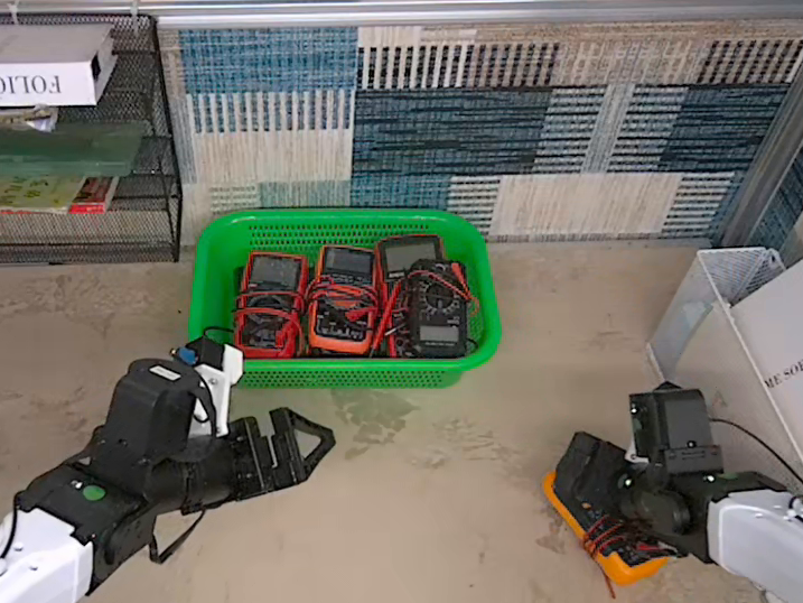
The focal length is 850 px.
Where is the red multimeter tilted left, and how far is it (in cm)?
(273, 288), 108.3 cm
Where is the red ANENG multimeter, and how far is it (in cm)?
(402, 254), 108.5 cm
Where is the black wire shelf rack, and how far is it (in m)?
(150, 212), 1.034 m
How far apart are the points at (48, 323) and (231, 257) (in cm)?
26.9
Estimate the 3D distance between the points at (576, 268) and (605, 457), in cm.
43.1
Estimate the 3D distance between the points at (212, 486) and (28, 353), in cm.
55.4
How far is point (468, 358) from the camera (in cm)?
101.4
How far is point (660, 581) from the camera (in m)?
0.918
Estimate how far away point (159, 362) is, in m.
0.672
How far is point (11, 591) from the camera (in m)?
0.521
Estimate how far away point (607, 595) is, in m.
0.912
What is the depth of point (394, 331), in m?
1.038
